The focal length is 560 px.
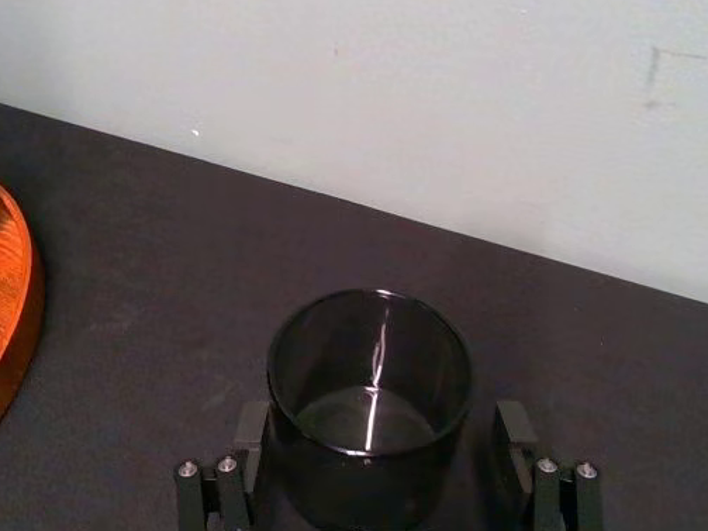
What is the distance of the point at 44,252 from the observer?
0.31m

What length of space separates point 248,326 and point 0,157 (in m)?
0.24

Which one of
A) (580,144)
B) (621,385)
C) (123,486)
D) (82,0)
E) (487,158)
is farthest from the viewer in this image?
(82,0)

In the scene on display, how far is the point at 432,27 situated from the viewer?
0.913 ft

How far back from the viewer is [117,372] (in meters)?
0.25

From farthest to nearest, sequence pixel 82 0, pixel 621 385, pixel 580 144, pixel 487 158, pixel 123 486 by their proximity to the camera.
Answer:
pixel 82 0
pixel 487 158
pixel 580 144
pixel 621 385
pixel 123 486

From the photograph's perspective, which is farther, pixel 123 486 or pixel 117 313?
pixel 117 313

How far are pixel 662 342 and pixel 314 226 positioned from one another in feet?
0.66

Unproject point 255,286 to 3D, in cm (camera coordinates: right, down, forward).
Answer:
(-5.2, 1.1, 29.6)

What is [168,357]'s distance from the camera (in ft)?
0.85

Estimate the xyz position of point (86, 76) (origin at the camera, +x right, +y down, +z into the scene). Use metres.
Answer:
(-0.190, -0.134, 0.390)

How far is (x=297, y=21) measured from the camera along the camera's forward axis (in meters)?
0.30

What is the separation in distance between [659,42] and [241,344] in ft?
0.78

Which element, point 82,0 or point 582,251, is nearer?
point 582,251

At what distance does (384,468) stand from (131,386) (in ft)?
0.43

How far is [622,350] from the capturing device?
0.28 meters

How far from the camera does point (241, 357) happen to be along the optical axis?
260mm

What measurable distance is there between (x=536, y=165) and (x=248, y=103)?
0.18 meters

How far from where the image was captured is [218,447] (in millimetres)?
224

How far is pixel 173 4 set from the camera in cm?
32.8

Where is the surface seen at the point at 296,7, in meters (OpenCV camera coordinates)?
(-0.032, -0.141, 0.300)

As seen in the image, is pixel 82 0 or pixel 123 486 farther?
pixel 82 0

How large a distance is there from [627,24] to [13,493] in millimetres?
318
